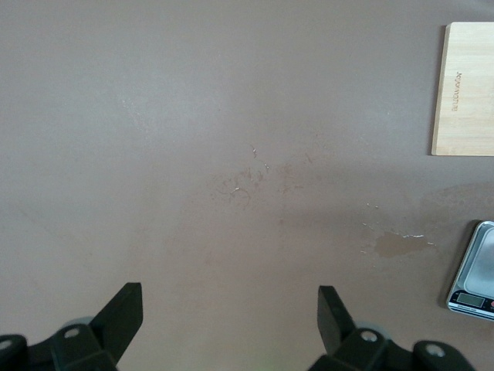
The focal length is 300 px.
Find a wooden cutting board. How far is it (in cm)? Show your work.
Position in the image: (464, 125)
Edges: (463, 22), (463, 154)
Apparent size = 154 - 22 = 132 px
Physical size ~ 24.3 cm
Distance = focal length * physical size / apparent size = 300 * 24.3 / 132 = 55.2 cm
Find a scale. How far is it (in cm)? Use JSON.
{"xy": [471, 297], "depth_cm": 61.1}
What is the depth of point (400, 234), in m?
0.62
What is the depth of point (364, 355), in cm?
9.6
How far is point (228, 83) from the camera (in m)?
0.57
